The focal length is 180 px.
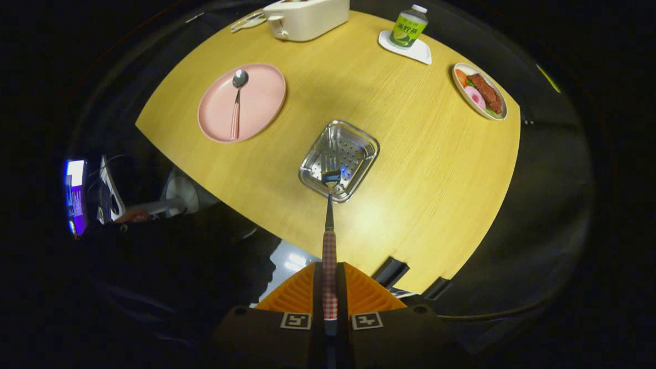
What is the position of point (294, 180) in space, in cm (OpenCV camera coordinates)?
(-6.1, -0.8, 32.1)

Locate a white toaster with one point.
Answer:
(308, 15)

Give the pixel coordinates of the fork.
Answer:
(329, 233)

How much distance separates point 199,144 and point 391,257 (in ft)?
1.638

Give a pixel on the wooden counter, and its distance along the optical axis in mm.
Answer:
[415, 155], 303 mm

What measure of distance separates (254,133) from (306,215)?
0.646 feet

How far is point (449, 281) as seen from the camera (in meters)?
0.304

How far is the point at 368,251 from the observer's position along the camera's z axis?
321 millimetres

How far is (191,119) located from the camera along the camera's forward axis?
323 mm

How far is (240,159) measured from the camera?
323mm

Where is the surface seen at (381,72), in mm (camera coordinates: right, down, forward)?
(108, -270, 294)

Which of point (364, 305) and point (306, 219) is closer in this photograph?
point (364, 305)

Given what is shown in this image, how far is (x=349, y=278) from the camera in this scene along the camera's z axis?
0.107 meters

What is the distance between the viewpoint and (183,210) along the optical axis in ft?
3.461

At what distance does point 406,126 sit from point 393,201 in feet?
0.540

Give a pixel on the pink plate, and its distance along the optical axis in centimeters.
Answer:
(242, 102), 31.2 centimeters

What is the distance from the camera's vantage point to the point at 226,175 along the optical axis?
0.325 m

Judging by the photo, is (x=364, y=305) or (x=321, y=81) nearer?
(x=364, y=305)

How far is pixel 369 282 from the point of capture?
99mm

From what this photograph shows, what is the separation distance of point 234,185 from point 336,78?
317mm

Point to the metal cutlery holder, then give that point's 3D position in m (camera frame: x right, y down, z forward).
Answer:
(343, 159), at (0.026, -0.048, 0.302)

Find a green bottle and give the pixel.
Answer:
(408, 26)
